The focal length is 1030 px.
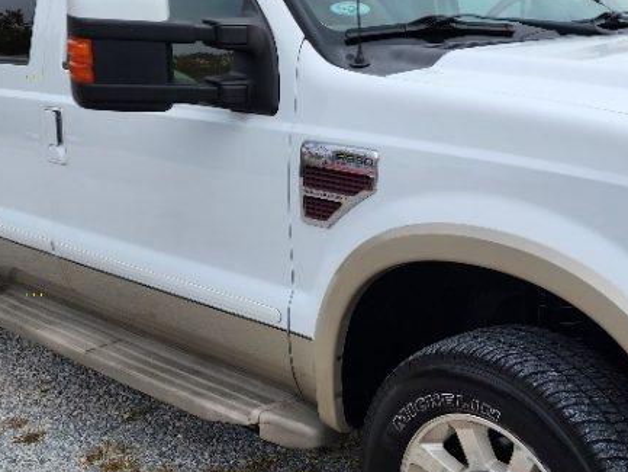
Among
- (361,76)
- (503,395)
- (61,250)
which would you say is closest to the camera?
(503,395)

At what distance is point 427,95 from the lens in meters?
2.40

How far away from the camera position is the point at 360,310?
2.78 meters

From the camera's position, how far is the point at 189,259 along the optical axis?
3.17m

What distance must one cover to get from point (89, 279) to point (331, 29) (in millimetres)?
1402

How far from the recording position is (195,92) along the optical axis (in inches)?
106

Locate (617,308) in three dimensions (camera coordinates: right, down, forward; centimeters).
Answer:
(60, 14, 200)

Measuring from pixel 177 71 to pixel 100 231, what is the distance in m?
0.64

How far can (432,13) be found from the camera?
300 centimetres

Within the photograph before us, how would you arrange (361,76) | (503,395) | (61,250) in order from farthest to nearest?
1. (61,250)
2. (361,76)
3. (503,395)

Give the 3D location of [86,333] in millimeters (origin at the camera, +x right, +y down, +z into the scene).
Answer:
(-820, 357, 3848)

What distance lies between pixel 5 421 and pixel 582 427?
298cm

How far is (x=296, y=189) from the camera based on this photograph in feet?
8.98

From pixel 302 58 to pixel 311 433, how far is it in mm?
1011

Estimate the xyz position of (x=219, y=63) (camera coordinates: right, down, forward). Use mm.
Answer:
(-268, -499, 3097)

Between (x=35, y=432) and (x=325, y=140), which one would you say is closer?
(x=325, y=140)

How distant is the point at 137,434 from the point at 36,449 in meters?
0.37

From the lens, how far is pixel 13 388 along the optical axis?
188 inches

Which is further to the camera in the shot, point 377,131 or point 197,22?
point 197,22

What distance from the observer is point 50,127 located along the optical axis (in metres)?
3.67

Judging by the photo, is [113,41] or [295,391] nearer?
[113,41]

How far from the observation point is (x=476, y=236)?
7.37 feet

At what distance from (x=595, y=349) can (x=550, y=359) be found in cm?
29
